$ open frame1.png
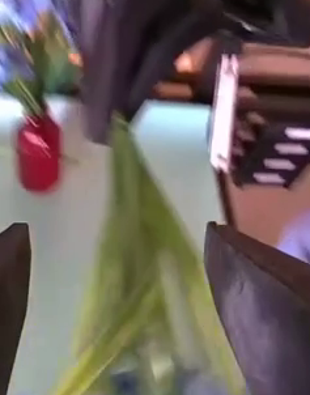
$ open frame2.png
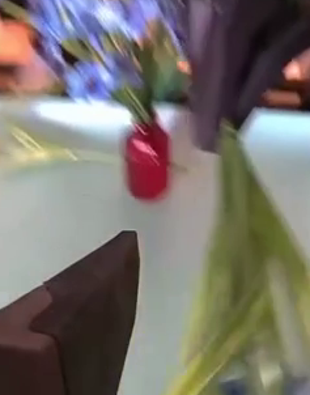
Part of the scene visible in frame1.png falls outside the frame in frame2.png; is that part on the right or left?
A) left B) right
B
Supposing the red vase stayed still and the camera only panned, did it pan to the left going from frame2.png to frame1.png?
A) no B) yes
A
